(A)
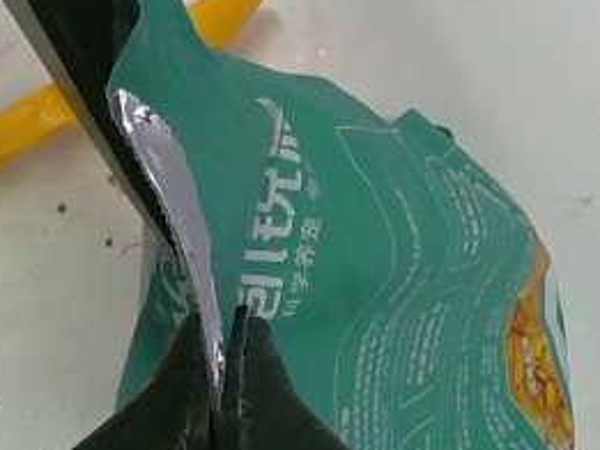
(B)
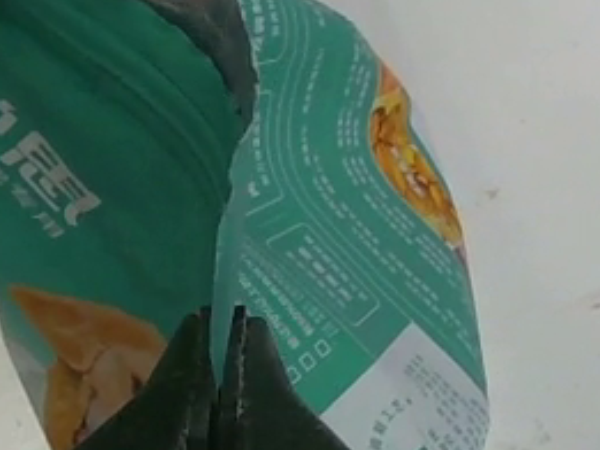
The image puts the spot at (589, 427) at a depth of 19.4 inches.
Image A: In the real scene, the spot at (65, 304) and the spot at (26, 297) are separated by 0.8 inches, point to point.
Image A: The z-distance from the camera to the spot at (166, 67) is 5.0 inches.
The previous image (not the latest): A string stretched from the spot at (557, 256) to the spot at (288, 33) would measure 7.3 inches.
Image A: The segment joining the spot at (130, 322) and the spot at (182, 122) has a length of 13.9 inches.
